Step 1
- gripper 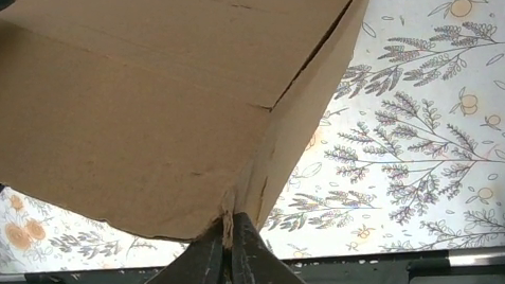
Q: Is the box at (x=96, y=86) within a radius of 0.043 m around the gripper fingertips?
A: no
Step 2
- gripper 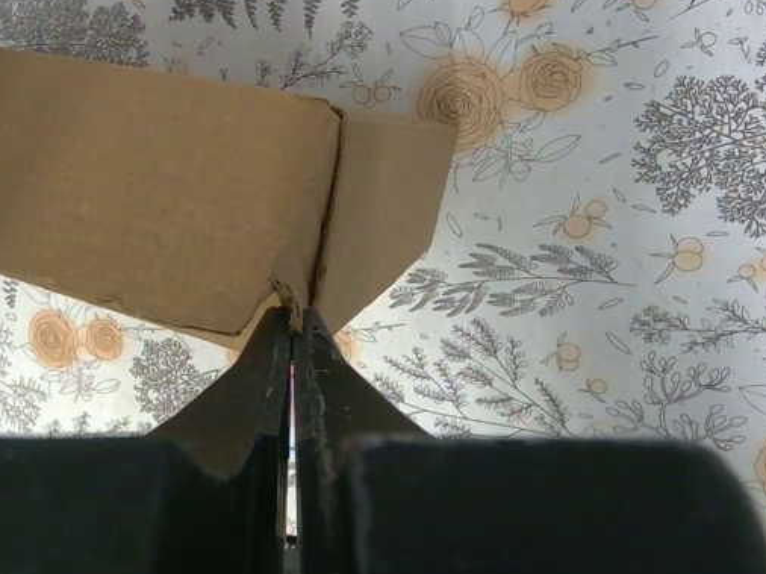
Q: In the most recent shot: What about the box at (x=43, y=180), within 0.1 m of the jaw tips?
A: yes
